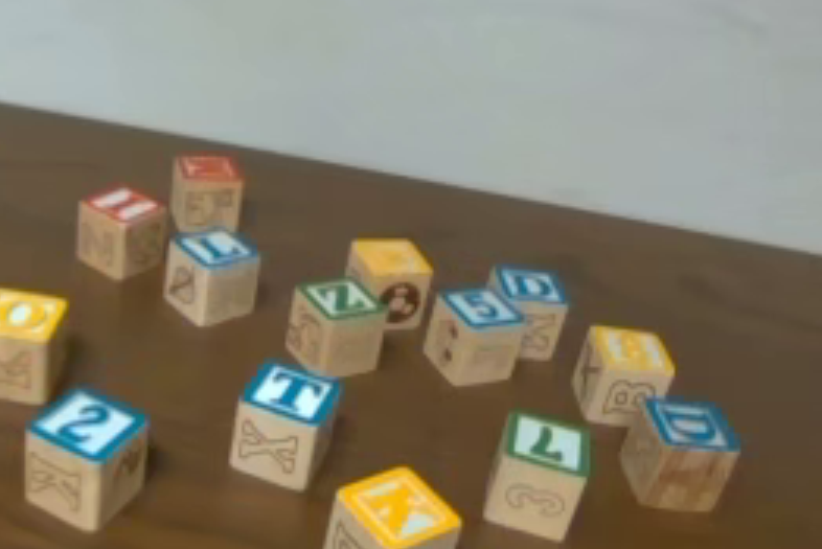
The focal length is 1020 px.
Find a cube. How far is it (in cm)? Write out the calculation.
Location: (283, 428)
Endpoints: (267, 478), (301, 370)
Apparent size = √((301 - 267)² + (478 - 370)²) = 113 px
Actual size ≈ 4.0 cm
Distance from the camera = focal length × actual size / apparent size = 1020 × 4.0 / 113 = 36.1 cm
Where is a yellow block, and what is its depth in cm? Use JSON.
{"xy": [17, 315], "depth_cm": 37.7}
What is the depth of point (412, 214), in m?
0.568
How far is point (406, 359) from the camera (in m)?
0.444
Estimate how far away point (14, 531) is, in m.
0.326
